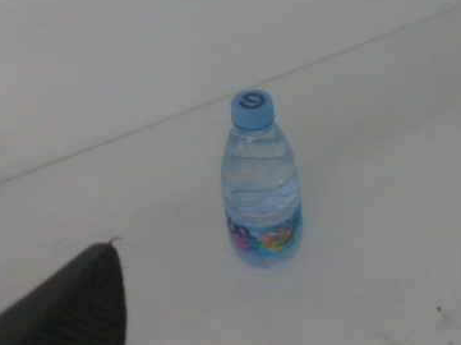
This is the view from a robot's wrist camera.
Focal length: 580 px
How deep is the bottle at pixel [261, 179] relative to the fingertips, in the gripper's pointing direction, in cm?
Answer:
30 centimetres from the fingertips.
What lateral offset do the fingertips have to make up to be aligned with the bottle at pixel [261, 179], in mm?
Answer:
20 millimetres left to line up with the bottle at pixel [261, 179].
